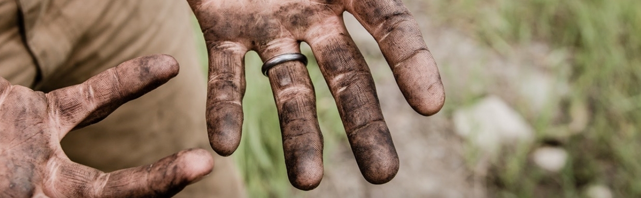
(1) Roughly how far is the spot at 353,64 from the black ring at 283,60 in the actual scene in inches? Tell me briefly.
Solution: Estimated: 1.5 in.
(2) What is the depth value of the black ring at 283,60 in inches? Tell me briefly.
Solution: Roughly 15.9 in from the viewpoint.
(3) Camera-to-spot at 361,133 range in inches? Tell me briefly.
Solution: Around 14.7 in.
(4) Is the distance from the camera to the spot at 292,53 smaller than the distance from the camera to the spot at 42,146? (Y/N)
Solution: N
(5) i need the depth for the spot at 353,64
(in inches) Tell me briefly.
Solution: Its depth is about 15.4 in.
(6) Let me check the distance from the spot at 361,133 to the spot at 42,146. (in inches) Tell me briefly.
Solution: 5.6 in or so.
